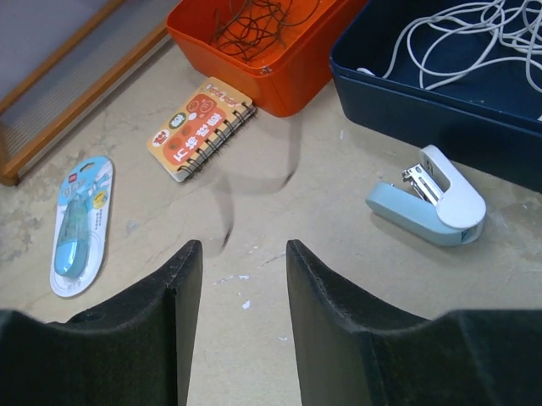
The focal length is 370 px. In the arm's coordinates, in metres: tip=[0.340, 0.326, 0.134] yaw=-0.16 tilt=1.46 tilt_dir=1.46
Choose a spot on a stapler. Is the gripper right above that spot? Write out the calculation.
Stapler: pixel (443, 216)
Going straight down, the gripper lands at: (322, 320)
Gap right in the image ≈ 0.086 m
Gap up in the image ≈ 0.044 m
Image right, in the arm's axes = (cos(yaw), sin(yaw)) = (cos(-0.16), sin(-0.16)) = (0.987, -0.159)
Image up, in the arm's axes = (-sin(yaw), cos(yaw)) = (0.159, 0.987)
Move = gap right · image right + gap up · image up = 0.086 · (0.987, -0.159) + 0.044 · (0.159, 0.987) = (0.092, 0.030) m
Target = tip + move = (0.340, 0.326) + (0.092, 0.030) = (0.432, 0.356) m
Length of the move = √(0.092² + 0.030²) = 0.097 m
Lined up (within 0.02 m)? 0.097 ≥ 0.02, so no
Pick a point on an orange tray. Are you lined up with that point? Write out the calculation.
Orange tray: pixel (281, 78)
Going straight down, the gripper lands at: (322, 320)
Gap right in the image ≈ 0.002 m
Gap up in the image ≈ 0.184 m
Image right, in the arm's axes = (cos(yaw), sin(yaw)) = (cos(-0.16), sin(-0.16)) = (0.987, -0.159)
Image up, in the arm's axes = (-sin(yaw), cos(yaw)) = (0.159, 0.987)
Move = gap right · image right + gap up · image up = 0.002 · (0.987, -0.159) + 0.184 · (0.159, 0.987) = (0.031, 0.181) m
Target = tip + move = (0.340, 0.326) + (0.031, 0.181) = (0.371, 0.507) m
Length of the move = √(0.031² + 0.181²) = 0.184 m
Lined up (within 0.02 m)? 0.184 ≥ 0.02, so no
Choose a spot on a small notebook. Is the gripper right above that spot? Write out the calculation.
Small notebook: pixel (217, 110)
Going straight down, the gripper lands at: (322, 320)
Gap right in the image ≈ -0.075 m
Gap up in the image ≈ 0.210 m
Image right, in the arm's axes = (cos(yaw), sin(yaw)) = (cos(-0.16), sin(-0.16)) = (0.987, -0.159)
Image up, in the arm's axes = (-sin(yaw), cos(yaw)) = (0.159, 0.987)
Move = gap right · image right + gap up · image up = -0.075 · (0.987, -0.159) + 0.210 · (0.159, 0.987) = (-0.041, 0.219) m
Target = tip + move = (0.340, 0.326) + (-0.041, 0.219) = (0.299, 0.545) m
Length of the move = √((-0.041)² + 0.219²) = 0.223 m
Lined up (within 0.02 m)? 0.223 ≥ 0.02, so no
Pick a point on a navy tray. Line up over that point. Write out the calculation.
Navy tray: pixel (471, 117)
Going straight down, the gripper lands at: (322, 320)
Gap right in the image ≈ 0.113 m
Gap up in the image ≈ 0.089 m
Image right, in the arm's axes = (cos(yaw), sin(yaw)) = (cos(-0.16), sin(-0.16)) = (0.987, -0.159)
Image up, in the arm's axes = (-sin(yaw), cos(yaw)) = (0.159, 0.987)
Move = gap right · image right + gap up · image up = 0.113 · (0.987, -0.159) + 0.089 · (0.159, 0.987) = (0.126, 0.070) m
Target = tip + move = (0.340, 0.326) + (0.126, 0.070) = (0.466, 0.396) m
Length of the move = √(0.126² + 0.070²) = 0.144 m
Lined up before the move (within 0.02 m)? 0.144 ≥ 0.02, so no
